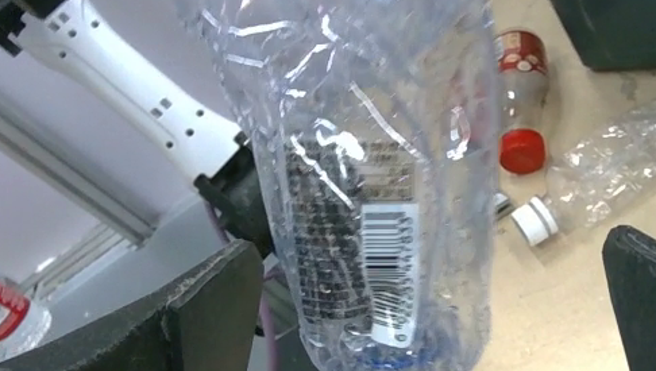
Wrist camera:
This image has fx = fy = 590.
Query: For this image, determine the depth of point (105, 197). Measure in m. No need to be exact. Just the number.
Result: 0.81
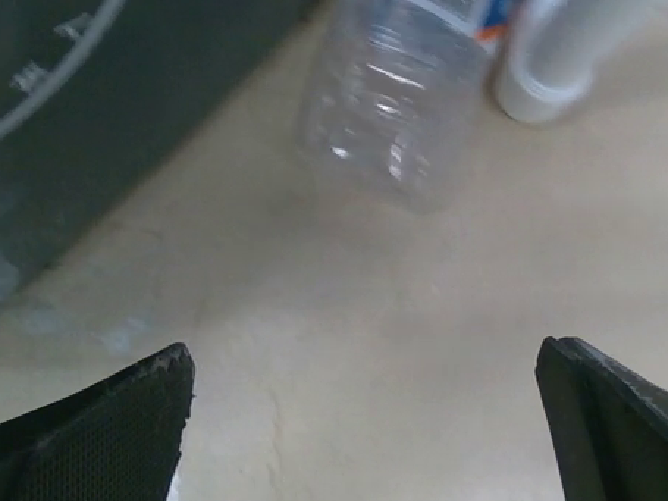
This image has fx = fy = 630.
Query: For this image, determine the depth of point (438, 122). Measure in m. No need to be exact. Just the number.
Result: 0.27
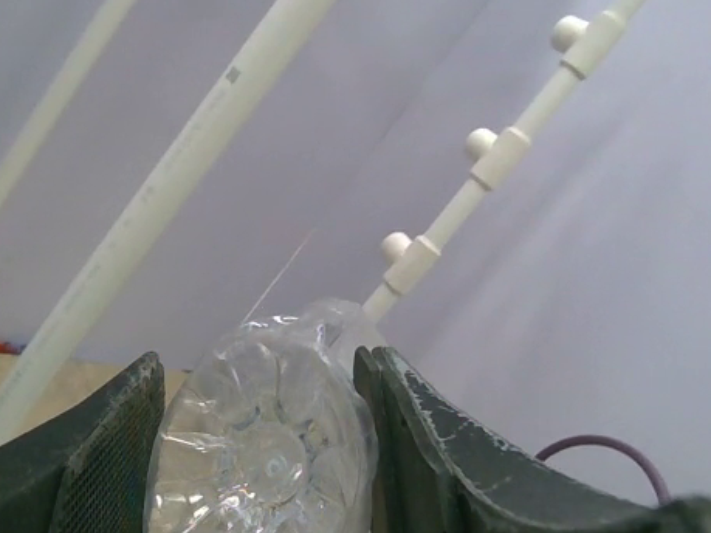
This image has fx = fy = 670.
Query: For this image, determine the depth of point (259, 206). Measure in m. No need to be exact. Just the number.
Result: 1.02
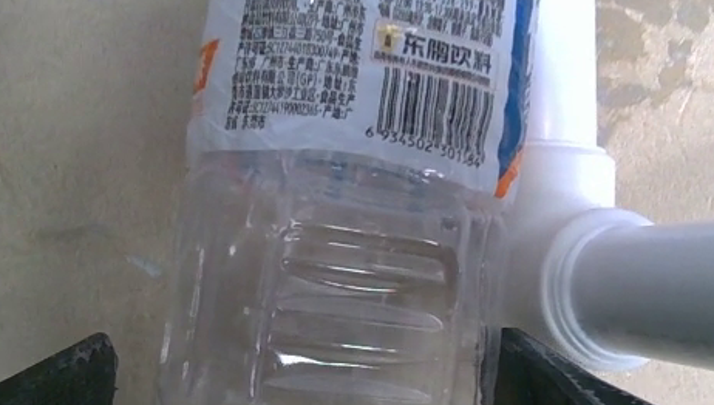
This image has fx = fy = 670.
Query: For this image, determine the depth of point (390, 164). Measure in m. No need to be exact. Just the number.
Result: 0.11
